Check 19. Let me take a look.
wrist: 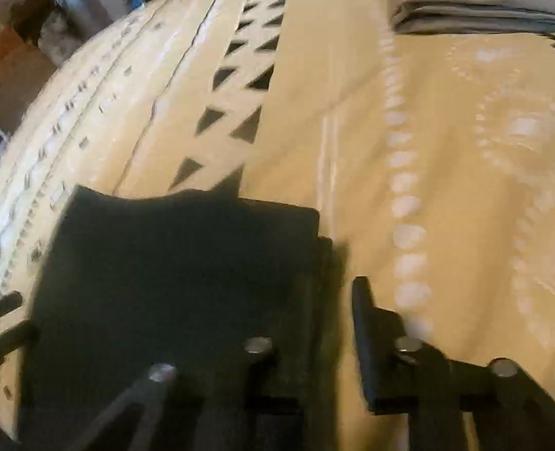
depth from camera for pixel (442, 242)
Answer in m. 0.144
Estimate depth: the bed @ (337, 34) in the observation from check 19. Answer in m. 0.295
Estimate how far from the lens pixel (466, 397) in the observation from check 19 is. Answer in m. 0.058
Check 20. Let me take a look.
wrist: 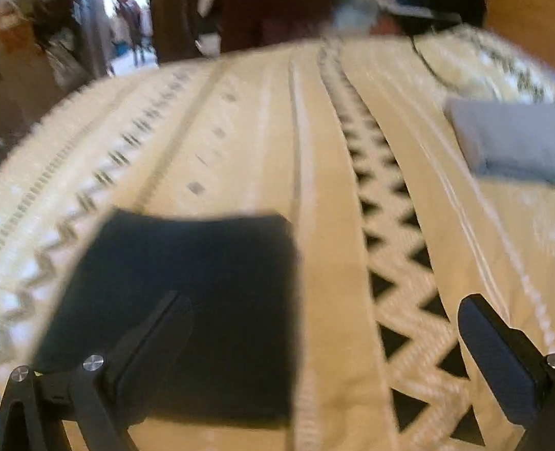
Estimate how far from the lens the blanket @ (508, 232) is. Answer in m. 0.358
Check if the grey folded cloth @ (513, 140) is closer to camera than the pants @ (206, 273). No
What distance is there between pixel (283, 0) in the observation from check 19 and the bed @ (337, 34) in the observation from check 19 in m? 0.187
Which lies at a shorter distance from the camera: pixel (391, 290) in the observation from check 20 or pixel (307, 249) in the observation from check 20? pixel (391, 290) in the observation from check 20
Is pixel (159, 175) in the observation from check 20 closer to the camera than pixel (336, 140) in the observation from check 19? No
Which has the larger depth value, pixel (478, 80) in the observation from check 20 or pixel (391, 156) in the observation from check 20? pixel (478, 80) in the observation from check 20
